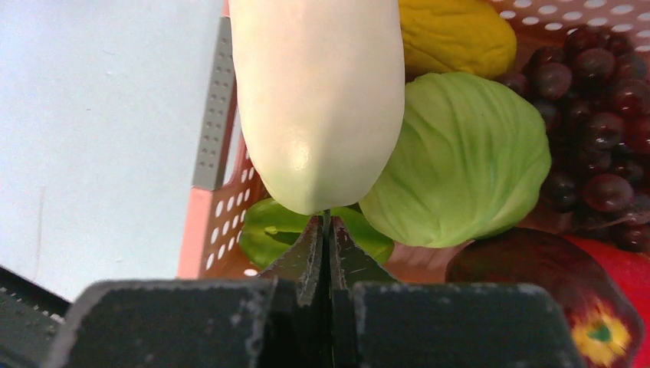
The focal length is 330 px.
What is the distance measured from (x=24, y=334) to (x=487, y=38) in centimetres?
38.9

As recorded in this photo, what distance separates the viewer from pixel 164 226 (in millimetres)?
246

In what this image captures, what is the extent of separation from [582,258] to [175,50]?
264mm

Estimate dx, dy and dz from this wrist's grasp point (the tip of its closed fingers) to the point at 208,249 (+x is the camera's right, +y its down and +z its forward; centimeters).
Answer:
(-6.1, 1.6, 1.8)

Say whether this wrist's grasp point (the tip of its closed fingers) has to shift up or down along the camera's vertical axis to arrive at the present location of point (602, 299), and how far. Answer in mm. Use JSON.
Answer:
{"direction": "down", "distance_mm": 26}

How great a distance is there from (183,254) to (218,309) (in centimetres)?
14.4

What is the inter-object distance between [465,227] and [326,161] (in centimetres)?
9.0

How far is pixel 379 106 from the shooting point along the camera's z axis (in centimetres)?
10.5

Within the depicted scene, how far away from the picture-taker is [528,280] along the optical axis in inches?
5.33

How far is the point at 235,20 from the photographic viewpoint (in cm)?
10.9

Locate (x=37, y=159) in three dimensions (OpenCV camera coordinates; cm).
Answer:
(-21.3, -1.9, 23.9)

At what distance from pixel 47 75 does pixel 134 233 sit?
12.7 cm

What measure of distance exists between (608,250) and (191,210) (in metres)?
0.227

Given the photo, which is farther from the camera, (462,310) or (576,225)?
(576,225)

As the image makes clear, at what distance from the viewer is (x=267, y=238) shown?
0.639ft

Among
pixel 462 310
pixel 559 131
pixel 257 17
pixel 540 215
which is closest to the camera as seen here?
pixel 462 310

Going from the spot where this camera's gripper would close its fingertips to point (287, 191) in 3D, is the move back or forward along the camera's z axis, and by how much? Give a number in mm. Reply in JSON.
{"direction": "back", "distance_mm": 36}

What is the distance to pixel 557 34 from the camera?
0.205m

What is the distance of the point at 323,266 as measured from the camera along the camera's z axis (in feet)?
0.295

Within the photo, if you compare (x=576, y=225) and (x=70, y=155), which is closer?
(x=576, y=225)

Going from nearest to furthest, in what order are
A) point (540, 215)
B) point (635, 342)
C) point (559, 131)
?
point (635, 342)
point (559, 131)
point (540, 215)

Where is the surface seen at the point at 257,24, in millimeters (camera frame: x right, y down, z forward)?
(-22, -50, 102)

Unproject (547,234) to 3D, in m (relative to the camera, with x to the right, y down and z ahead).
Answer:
(0.107, 0.024, 0.159)

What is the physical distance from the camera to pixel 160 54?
22.8 cm

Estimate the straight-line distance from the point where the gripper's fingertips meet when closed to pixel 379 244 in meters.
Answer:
0.067

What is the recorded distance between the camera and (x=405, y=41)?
0.594 ft
